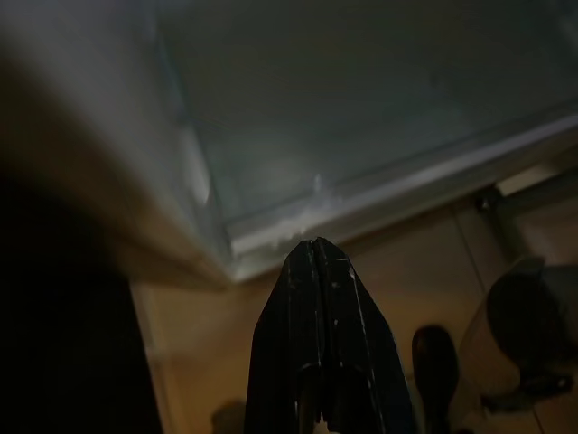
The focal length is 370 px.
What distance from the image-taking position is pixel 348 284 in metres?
0.080

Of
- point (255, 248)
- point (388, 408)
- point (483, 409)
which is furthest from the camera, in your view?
point (483, 409)

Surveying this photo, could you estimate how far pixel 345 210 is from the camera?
1.094 ft

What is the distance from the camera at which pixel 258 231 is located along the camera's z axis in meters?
0.320

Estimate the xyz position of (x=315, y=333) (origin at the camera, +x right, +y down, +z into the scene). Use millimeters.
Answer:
(4, 23, 72)

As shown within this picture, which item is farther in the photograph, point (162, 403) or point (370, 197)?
point (162, 403)

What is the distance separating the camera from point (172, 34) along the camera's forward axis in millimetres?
379

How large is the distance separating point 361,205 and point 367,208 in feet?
0.048

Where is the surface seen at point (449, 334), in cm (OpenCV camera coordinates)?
(26.6, 20.6, 62.8)

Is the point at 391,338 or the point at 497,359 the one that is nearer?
the point at 391,338

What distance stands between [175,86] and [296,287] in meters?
0.337

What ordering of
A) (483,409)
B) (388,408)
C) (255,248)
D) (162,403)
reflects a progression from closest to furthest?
(388,408) < (255,248) < (483,409) < (162,403)

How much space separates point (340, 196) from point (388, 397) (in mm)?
283

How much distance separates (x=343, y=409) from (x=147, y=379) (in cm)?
58.4

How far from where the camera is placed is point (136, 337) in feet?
1.867

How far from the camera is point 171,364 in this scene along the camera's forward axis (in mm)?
569

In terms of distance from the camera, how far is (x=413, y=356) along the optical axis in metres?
0.612

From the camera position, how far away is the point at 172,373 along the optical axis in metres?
0.566

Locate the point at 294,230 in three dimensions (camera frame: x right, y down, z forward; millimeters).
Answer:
(0, 13, 323)

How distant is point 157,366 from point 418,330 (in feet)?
1.415

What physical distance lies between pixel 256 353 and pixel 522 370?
1.157 feet

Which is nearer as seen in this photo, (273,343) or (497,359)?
(273,343)

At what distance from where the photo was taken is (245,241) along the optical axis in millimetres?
318
